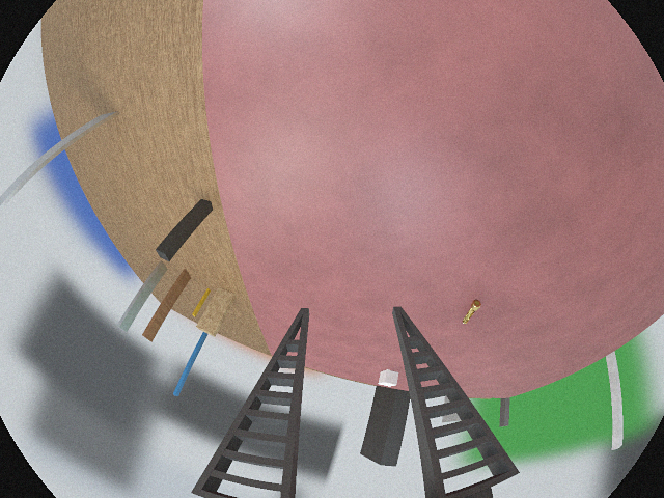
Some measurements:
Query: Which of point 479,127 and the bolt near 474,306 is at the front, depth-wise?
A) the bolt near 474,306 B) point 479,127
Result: B
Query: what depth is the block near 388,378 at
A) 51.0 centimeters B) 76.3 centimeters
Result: A
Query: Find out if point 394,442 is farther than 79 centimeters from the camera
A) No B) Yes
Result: B
